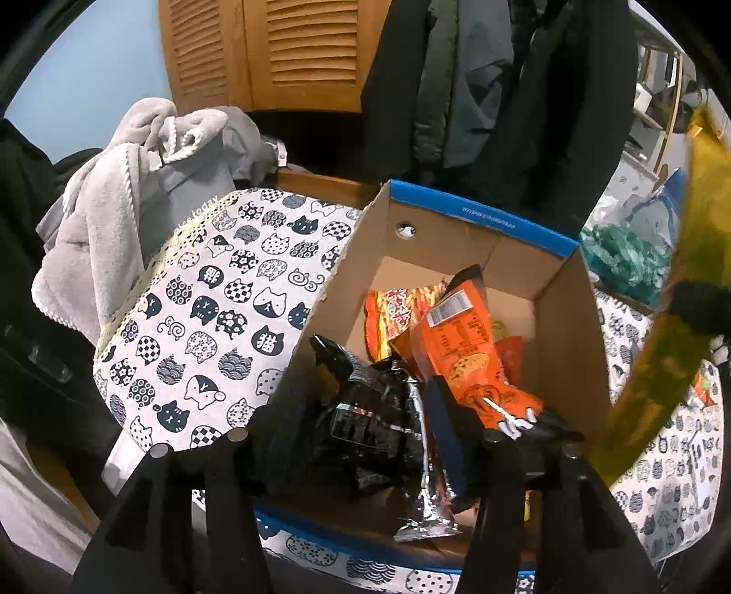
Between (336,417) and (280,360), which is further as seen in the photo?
(280,360)

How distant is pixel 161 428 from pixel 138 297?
19.0 cm

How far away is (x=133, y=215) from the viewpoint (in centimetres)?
23.2

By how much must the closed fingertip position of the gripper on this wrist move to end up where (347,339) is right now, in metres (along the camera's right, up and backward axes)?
(-0.017, 0.002, -0.158)

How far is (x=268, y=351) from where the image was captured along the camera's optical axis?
0.294 metres

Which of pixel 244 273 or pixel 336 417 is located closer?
pixel 336 417

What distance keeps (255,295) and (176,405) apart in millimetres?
164

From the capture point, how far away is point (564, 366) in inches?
8.68

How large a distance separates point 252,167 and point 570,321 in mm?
725

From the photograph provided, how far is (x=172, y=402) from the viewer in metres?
0.238

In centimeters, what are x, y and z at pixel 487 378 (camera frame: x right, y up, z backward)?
(7.4, -4.2, -15.2)

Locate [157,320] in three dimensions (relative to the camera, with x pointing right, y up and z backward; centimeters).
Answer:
(-26.5, -1.6, -29.0)

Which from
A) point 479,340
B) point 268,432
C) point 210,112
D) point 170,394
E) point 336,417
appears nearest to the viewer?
point 268,432

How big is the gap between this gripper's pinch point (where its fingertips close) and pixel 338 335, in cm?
12.2

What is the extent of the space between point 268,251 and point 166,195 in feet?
0.617

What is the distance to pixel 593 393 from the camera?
163 mm

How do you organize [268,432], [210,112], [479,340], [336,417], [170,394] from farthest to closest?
[210,112] > [170,394] > [479,340] > [336,417] > [268,432]

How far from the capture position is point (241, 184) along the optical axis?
64.0 centimetres

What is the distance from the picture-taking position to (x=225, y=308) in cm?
31.6

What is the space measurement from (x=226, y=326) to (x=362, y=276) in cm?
17.1

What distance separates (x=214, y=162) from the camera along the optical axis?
1.198ft

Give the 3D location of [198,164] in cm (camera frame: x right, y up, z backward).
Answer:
(-25.7, 22.2, -33.7)

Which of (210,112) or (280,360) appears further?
(210,112)

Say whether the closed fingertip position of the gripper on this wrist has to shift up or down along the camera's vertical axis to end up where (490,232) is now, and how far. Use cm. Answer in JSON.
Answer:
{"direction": "up", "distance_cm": 11.7}

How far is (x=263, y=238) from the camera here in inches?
15.03

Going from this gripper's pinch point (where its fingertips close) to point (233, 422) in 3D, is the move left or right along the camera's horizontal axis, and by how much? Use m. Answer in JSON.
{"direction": "left", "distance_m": 0.129}

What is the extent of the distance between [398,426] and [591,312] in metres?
0.202
